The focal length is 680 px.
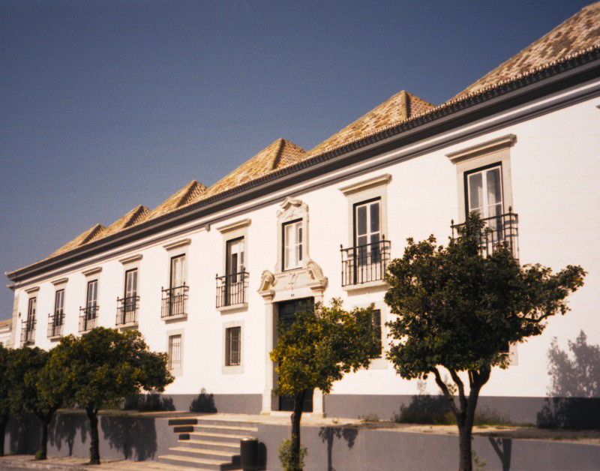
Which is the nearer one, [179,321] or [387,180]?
[387,180]

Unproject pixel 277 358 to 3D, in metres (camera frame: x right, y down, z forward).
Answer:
(-0.44, 2.36, 13.08)

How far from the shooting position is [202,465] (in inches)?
597

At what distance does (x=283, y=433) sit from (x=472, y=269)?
6.60 m

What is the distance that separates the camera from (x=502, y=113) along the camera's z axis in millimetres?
13875

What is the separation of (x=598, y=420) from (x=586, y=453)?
233cm

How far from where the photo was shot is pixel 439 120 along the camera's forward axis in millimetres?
14789

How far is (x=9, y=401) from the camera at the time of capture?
2086cm

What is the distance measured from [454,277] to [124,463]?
1141cm

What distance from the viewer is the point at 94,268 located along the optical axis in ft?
88.5

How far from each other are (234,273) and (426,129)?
7.92 metres

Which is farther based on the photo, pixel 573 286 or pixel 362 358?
pixel 362 358

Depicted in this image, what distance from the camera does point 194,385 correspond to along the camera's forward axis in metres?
21.1

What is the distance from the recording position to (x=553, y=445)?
10.1m

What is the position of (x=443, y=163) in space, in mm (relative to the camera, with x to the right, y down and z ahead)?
(3151, -1571, 14906)

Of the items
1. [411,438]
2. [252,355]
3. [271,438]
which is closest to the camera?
[411,438]

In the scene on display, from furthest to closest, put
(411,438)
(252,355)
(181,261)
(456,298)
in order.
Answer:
(181,261)
(252,355)
(411,438)
(456,298)

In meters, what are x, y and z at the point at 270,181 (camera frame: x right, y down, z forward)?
(-0.84, -1.51, 19.19)

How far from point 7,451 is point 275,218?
13370 millimetres

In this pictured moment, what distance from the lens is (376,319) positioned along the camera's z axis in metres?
15.9

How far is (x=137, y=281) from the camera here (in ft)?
80.4

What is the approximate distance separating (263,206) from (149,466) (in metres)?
7.62
